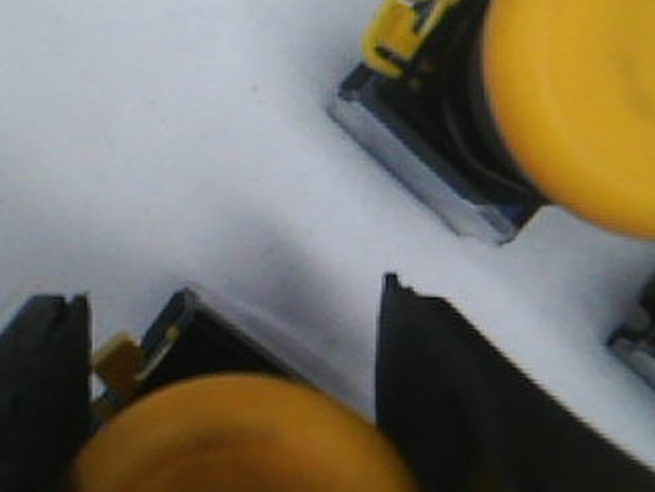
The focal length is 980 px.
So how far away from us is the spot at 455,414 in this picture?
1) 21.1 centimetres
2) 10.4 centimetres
2)
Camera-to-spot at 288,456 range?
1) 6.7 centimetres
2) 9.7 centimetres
2)
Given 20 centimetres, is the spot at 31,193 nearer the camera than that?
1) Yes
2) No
1)
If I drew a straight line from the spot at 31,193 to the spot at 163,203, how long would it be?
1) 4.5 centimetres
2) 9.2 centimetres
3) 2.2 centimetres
3)
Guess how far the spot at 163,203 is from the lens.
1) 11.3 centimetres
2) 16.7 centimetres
2)
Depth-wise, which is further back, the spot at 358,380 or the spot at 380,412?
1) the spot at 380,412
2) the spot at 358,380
2)
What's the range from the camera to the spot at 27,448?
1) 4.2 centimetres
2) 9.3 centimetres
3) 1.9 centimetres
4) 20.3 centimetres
2)
